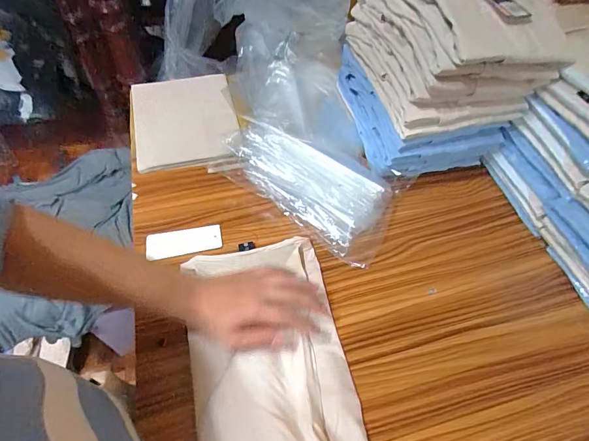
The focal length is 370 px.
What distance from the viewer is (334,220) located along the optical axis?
60.8 centimetres

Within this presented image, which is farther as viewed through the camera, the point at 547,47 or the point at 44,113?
the point at 44,113

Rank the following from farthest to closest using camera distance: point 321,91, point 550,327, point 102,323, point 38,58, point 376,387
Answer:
point 38,58 → point 102,323 → point 321,91 → point 550,327 → point 376,387

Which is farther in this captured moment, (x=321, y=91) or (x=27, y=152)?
(x=27, y=152)

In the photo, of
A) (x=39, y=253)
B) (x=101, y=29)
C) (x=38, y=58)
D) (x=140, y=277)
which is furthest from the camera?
(x=38, y=58)

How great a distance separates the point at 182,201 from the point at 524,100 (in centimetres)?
59.0

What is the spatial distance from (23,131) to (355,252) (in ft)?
6.255

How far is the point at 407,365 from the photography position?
50.9 centimetres

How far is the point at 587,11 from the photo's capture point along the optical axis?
2.193 ft

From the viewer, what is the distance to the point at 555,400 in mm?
490

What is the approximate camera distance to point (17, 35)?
1747 millimetres

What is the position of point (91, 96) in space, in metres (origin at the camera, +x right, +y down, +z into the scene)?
(-0.971, -0.592, 1.770)

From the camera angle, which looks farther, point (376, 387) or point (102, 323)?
point (102, 323)

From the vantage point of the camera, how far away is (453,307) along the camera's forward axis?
55.8cm

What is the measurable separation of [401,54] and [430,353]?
1.477ft

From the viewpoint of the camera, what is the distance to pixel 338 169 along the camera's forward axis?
628mm

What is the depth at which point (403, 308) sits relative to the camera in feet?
1.830

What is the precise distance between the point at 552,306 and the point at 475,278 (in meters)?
0.115

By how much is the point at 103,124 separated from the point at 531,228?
184.5 centimetres

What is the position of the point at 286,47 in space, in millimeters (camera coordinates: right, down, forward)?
(-17, -402, 857)

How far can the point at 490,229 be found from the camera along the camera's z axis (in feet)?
2.111

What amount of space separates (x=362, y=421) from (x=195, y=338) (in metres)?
0.243

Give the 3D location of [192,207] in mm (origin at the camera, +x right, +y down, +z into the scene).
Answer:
(-181, -23, 654)
